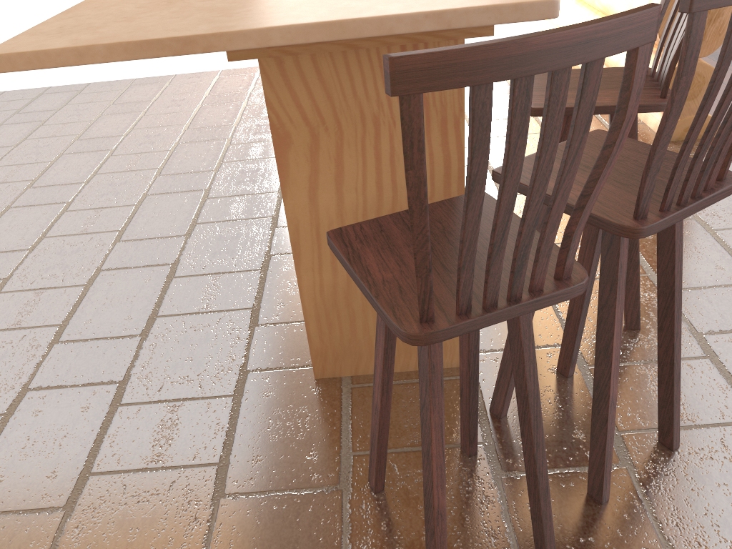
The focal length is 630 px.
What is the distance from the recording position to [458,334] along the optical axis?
1.08 metres

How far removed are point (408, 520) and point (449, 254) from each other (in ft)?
2.83

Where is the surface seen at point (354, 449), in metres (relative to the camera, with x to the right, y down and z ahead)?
(-0.04, 0.54, 1.97)

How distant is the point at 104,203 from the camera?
3671mm

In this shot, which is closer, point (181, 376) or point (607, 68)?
point (607, 68)

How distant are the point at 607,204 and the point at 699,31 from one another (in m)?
0.42

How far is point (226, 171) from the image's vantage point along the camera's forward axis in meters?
3.90

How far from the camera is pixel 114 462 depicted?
201cm

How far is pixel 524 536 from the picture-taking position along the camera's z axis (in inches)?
65.6

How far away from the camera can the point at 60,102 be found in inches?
218

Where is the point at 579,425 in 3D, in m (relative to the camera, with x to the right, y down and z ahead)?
(0.66, 0.47, 1.96)

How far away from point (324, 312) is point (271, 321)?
54 centimetres

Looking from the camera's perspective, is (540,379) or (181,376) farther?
(181,376)

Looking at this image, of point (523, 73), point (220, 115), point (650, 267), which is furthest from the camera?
point (220, 115)

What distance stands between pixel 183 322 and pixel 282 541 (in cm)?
117

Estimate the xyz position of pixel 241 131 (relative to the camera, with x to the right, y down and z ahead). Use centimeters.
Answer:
(-88, -102, 450)

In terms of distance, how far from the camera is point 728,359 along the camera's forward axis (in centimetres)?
215

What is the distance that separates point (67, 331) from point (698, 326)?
247cm

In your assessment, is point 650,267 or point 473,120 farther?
point 650,267

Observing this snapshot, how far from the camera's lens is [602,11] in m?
4.25

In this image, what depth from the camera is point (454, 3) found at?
130 centimetres

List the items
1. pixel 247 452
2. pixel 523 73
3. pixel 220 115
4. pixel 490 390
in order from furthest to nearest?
pixel 220 115 → pixel 490 390 → pixel 247 452 → pixel 523 73

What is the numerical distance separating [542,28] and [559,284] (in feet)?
18.5
